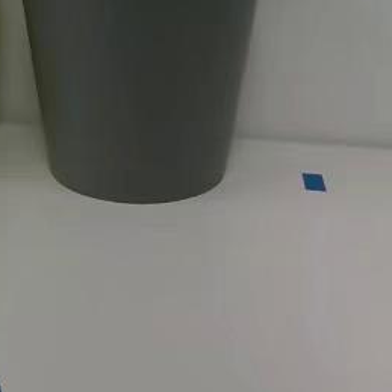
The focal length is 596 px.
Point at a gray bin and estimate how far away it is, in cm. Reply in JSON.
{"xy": [141, 38], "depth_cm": 40.4}
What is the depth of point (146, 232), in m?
0.435
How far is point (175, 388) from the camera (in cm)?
29.7
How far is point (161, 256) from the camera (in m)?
0.407
